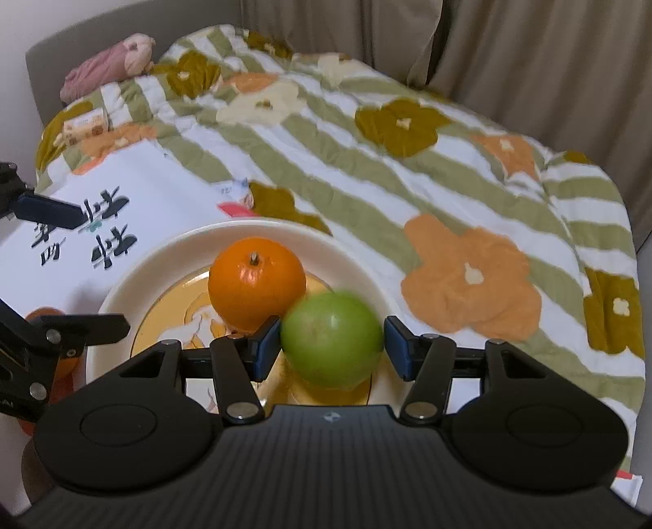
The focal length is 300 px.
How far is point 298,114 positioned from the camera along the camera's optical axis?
740 millimetres

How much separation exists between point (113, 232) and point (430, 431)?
0.312 m

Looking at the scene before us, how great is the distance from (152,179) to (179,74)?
0.864m

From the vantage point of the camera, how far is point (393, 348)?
0.118 metres

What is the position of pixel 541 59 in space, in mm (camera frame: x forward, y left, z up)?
(666, -701, 639)

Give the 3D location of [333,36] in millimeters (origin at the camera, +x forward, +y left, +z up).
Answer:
(1072, -15, 930)

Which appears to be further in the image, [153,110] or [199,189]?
[153,110]

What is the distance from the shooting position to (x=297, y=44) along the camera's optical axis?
1231 mm

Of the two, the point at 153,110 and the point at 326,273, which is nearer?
the point at 326,273

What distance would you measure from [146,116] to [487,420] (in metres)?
1.066

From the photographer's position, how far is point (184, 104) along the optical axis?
2.648ft

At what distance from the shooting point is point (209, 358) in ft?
0.294

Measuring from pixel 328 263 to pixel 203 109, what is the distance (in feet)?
2.713

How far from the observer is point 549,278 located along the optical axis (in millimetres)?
439

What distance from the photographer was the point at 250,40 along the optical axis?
1.104 m

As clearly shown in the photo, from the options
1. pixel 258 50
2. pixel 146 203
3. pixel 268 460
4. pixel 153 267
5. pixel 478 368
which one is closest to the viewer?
pixel 268 460

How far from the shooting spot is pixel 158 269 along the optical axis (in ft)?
0.642

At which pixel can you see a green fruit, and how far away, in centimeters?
(332, 339), 12.7 centimeters
